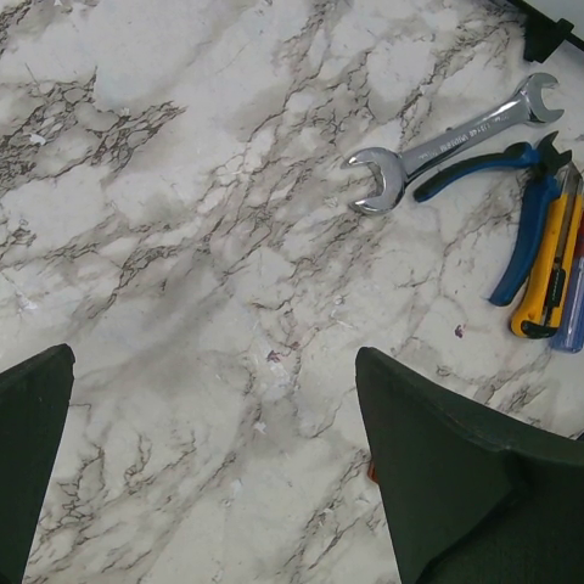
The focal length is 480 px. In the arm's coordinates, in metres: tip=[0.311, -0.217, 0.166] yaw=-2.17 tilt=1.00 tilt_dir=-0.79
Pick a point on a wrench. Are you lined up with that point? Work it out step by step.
Wrench: pixel (524, 108)
Going straight down, the gripper lands at: (152, 352)
Offset right in the image ≈ 0.293 m
Offset up in the image ≈ 0.195 m
Image right, in the arm's axes = (cos(yaw), sin(yaw)) = (cos(-2.17), sin(-2.17)) = (-0.564, -0.826)
Image up, in the arm's axes = (-sin(yaw), cos(yaw)) = (0.826, -0.564)
Move = offset right × image right + offset up × image up = 0.293 × (-0.564, -0.826) + 0.195 × (0.826, -0.564) = (-0.004, -0.352) m
New position = tip + move = (0.311, -0.217) + (-0.004, -0.352) = (0.307, -0.569) m
Length of the move = √((-0.004)² + (-0.352)²) = 0.352 m
Lined up (within 0.02 m)? 0.352 ≥ 0.02, so no
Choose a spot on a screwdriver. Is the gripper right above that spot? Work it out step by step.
Screwdriver: pixel (570, 337)
Going straight down, the gripper lands at: (152, 352)
Offset right in the image ≈ 0.325 m
Offset up in the image ≈ 0.011 m
Image right, in the arm's axes = (cos(yaw), sin(yaw)) = (cos(-2.17), sin(-2.17)) = (-0.564, -0.826)
Image up, in the arm's axes = (-sin(yaw), cos(yaw)) = (0.826, -0.564)
Move = offset right × image right + offset up × image up = 0.325 × (-0.564, -0.826) + 0.011 × (0.826, -0.564) = (-0.174, -0.275) m
New position = tip + move = (0.311, -0.217) + (-0.174, -0.275) = (0.137, -0.492) m
Length of the move = √((-0.174)² + (-0.275)²) = 0.325 m
Lined up (within 0.02 m)? 0.325 ≥ 0.02, so no
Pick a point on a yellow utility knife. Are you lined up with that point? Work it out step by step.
Yellow utility knife: pixel (538, 315)
Going straight down, the gripper lands at: (152, 352)
Offset right in the image ≈ 0.292 m
Offset up in the image ≈ 0.029 m
Image right, in the arm's axes = (cos(yaw), sin(yaw)) = (cos(-2.17), sin(-2.17)) = (-0.564, -0.826)
Image up, in the arm's axes = (-sin(yaw), cos(yaw)) = (0.826, -0.564)
Move = offset right × image right + offset up × image up = 0.292 × (-0.564, -0.826) + 0.029 × (0.826, -0.564) = (-0.141, -0.258) m
New position = tip + move = (0.311, -0.217) + (-0.141, -0.258) = (0.170, -0.475) m
Length of the move = √((-0.141)² + (-0.258)²) = 0.294 m
Lined up (within 0.02 m)? 0.294 ≥ 0.02, so no
